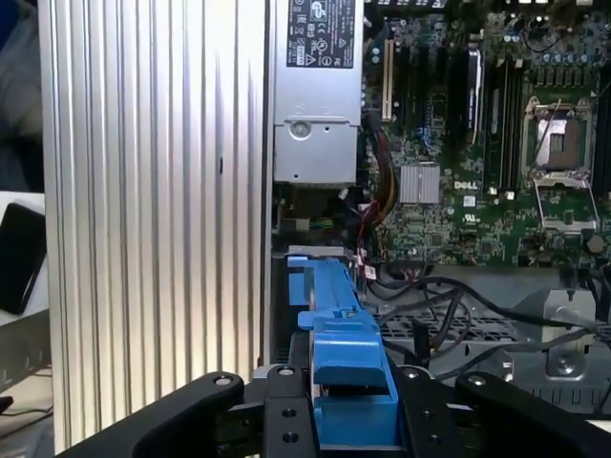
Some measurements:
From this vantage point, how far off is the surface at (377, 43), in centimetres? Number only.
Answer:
41.8
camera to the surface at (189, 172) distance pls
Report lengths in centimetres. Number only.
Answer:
46.4
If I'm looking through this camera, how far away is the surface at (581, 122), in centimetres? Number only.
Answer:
42.1
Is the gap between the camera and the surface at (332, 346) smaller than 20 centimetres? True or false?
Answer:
True
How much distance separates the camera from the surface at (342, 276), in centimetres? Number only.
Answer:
18.2
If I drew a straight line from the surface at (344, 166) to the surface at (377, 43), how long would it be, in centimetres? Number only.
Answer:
21.3
